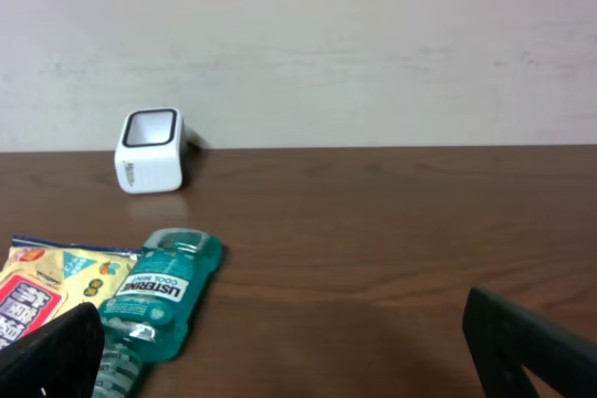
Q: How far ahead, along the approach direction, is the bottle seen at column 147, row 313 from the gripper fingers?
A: Estimated 13.1 cm.
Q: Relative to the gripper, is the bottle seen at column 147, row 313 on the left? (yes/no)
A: Yes.
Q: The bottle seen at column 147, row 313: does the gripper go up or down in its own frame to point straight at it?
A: It's down.
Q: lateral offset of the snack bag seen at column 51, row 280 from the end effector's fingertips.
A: Maybe 18.8 cm left.
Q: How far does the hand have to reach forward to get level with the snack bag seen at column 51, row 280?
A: Something like 17.1 cm.
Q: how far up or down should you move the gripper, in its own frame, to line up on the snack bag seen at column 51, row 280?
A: The gripper should go 11.7 cm down.
